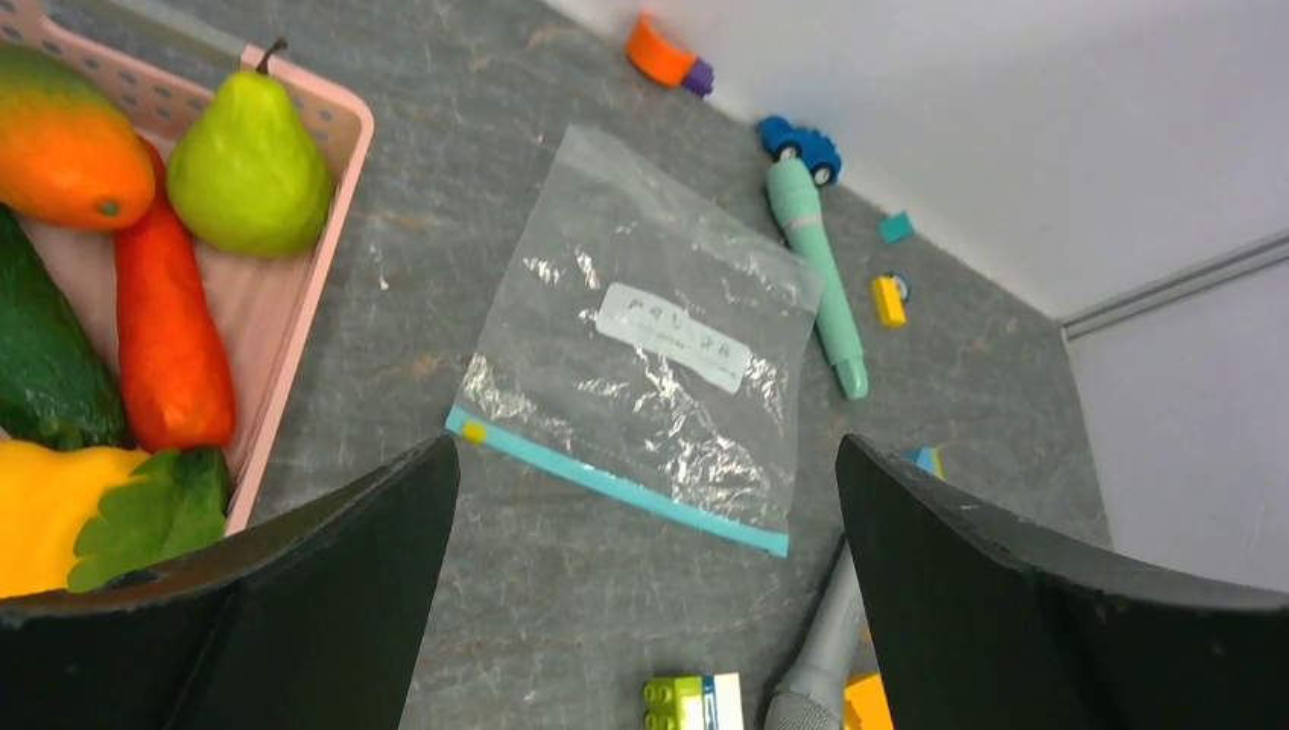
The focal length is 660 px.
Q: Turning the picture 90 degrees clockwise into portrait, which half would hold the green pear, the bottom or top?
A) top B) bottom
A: A) top
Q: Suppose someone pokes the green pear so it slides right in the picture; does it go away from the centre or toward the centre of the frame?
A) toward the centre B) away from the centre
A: A) toward the centre
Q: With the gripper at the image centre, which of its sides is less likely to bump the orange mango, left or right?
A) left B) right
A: B) right
